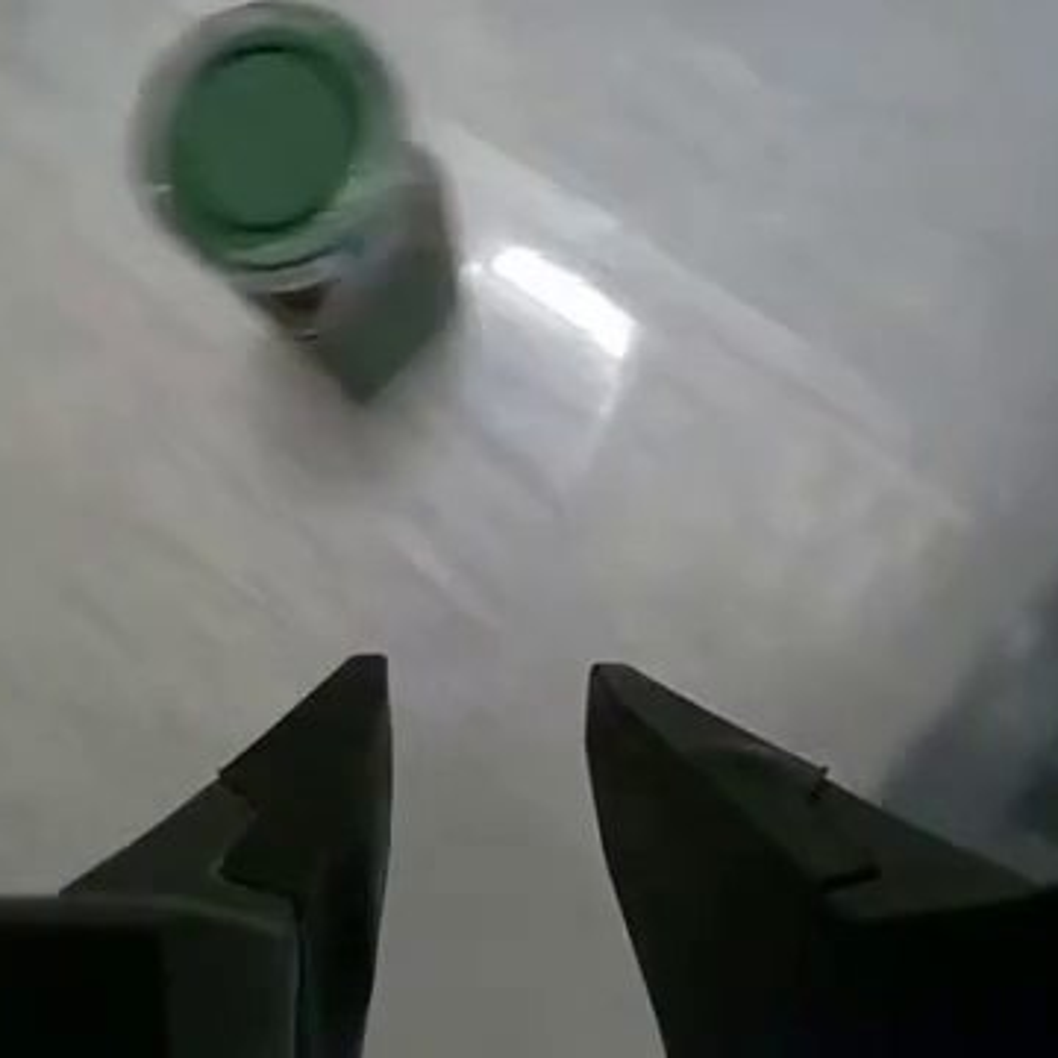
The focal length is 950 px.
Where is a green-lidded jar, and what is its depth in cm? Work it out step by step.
Position in the image: (292, 186)
Endpoints: (225, 271), (397, 99)
Size in pixels = sqrt((397 - 225)**2 + (271 - 99)**2) = 243 px
Actual size ~ 3.8 cm
Depth = focal length * actual size / size in pixels = 950 * 3.8 / 243 = 14.9 cm
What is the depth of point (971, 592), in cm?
23.9
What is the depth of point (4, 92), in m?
0.270
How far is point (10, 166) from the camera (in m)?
0.269
